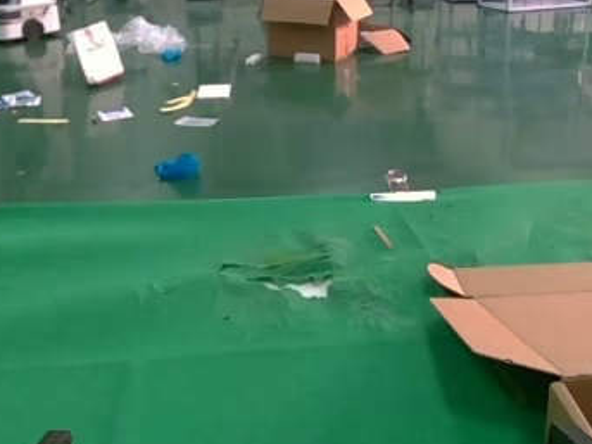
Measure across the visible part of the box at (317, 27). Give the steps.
True size ~ 56.7 cm
Edge pixels: (266, 29), (358, 27)
Size in pixels = sqrt((358 - 266)**2 + (29 - 27)**2) = 92 px
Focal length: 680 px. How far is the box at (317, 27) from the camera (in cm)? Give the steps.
Depth = focal length * true size / size in pixels = 680 * 56.7 / 92 = 419.1 cm
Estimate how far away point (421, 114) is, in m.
3.286
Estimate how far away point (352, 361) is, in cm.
49.3
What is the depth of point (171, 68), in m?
4.106
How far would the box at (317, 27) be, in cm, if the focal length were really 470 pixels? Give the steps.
Depth = focal length * true size / size in pixels = 470 * 56.7 / 92 = 289.7 cm
